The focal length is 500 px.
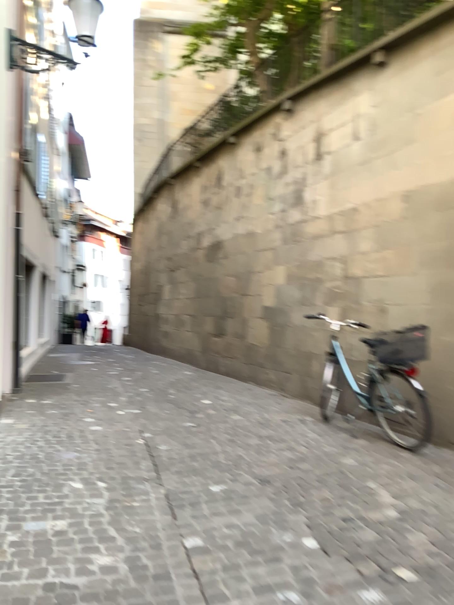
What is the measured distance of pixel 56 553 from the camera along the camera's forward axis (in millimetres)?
2514

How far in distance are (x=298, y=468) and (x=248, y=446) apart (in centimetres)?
66

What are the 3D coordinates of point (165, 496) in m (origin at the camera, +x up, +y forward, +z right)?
(-1.34, 3.35, -0.40)

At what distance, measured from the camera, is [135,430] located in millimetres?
4934

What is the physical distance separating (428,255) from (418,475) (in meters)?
1.95

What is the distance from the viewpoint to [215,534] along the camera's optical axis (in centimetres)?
281

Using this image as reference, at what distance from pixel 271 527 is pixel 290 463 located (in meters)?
1.13

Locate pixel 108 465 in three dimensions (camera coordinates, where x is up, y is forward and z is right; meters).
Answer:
(-1.32, 3.89, -0.91)

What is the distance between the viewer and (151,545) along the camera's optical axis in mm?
2656

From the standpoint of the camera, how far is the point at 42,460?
3867mm

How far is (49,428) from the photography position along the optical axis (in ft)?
15.6

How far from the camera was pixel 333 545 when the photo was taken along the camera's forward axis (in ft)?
8.71

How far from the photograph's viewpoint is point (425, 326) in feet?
15.0

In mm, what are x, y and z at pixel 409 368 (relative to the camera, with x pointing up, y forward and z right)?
(-620, 4273, 1557)

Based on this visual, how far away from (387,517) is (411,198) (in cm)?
300

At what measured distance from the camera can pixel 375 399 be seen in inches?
182
